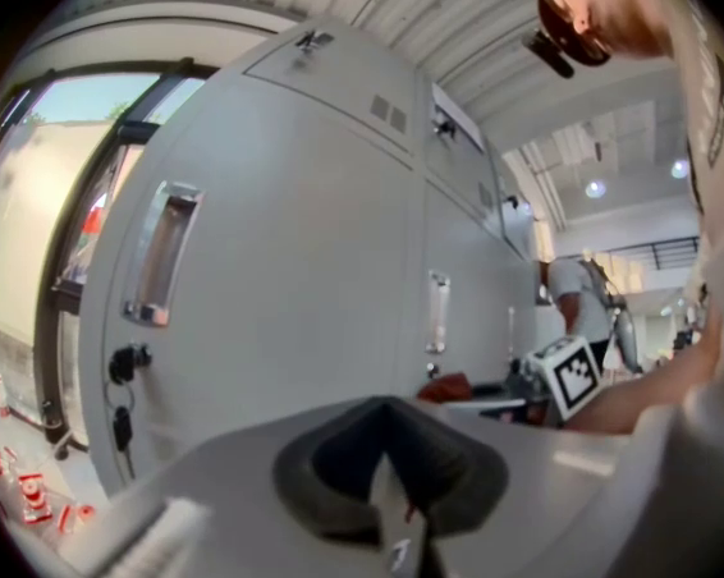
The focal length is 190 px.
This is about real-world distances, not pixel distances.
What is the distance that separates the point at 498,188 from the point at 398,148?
0.402 meters

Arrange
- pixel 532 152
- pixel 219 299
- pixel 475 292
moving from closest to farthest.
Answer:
1. pixel 219 299
2. pixel 475 292
3. pixel 532 152

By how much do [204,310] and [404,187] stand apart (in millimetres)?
261

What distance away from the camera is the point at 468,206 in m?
0.332

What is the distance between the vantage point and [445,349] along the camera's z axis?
0.244 metres

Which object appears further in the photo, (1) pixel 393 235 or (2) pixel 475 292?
(2) pixel 475 292

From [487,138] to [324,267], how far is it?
2.607 feet

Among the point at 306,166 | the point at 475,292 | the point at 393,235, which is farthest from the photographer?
the point at 475,292

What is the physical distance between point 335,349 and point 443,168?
35.4cm

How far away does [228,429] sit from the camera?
0.115m

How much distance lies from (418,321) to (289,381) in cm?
15.6

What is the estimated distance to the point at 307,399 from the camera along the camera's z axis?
150 millimetres

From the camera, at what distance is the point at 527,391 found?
0.148 m

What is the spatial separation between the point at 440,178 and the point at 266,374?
1.212 ft

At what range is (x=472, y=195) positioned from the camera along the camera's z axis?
1.153ft

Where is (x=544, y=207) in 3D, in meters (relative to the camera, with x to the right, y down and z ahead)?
(5.109, -2.445, 3.941)

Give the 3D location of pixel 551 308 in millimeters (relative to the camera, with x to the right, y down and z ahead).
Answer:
(670, 61, 498)

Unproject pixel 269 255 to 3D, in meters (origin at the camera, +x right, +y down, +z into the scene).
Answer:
(-0.076, -0.028, 0.153)

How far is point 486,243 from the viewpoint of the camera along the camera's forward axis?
35.1cm

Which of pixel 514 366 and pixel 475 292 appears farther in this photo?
pixel 475 292

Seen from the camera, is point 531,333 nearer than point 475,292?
No

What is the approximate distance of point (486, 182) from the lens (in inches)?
16.26

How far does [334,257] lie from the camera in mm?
182
